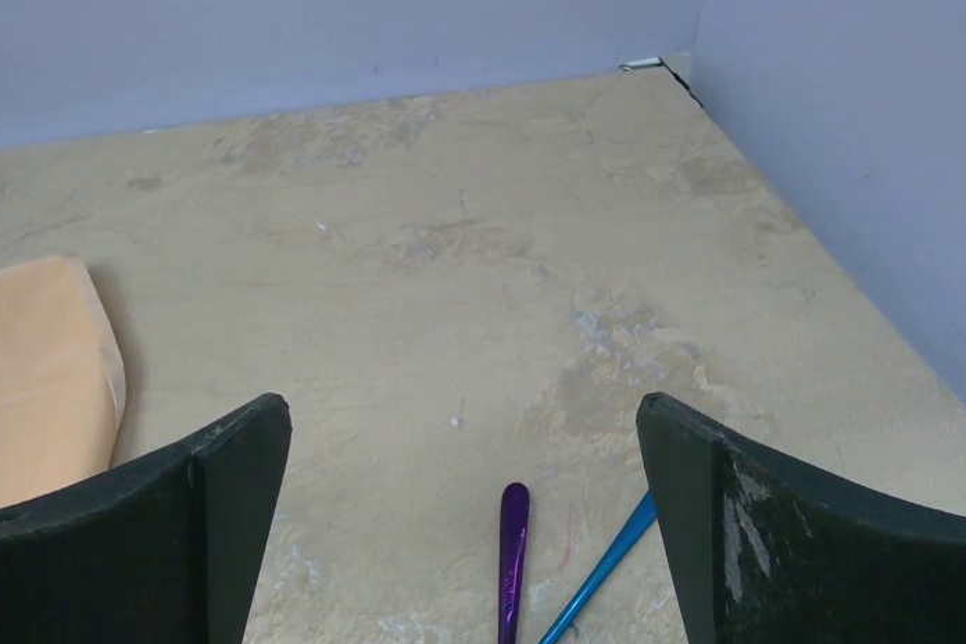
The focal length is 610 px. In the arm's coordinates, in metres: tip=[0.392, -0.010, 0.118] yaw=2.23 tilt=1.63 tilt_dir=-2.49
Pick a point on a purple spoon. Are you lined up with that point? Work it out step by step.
Purple spoon: pixel (517, 500)
Spot straight below the gripper: (477, 576)
Offset right in the image ~ 0.017 m
Offset up in the image ~ 0.030 m
Image right, in the arm's axes = (cos(yaw), sin(yaw)) = (cos(2.23), sin(2.23)) = (-0.612, 0.790)
Image up, in the arm's axes = (-sin(yaw), cos(yaw)) = (-0.790, -0.612)
Move = offset right * image right + offset up * image up = 0.017 * (-0.612, 0.790) + 0.030 * (-0.790, -0.612) = (-0.034, -0.005) m
Target = tip + move = (0.392, -0.010) + (-0.034, -0.005) = (0.358, -0.015) m
Distance to move = sqrt((-0.034)**2 + (-0.005)**2) = 0.034 m
Lined up (within 0.02 m)? 0.034 >= 0.02, so no
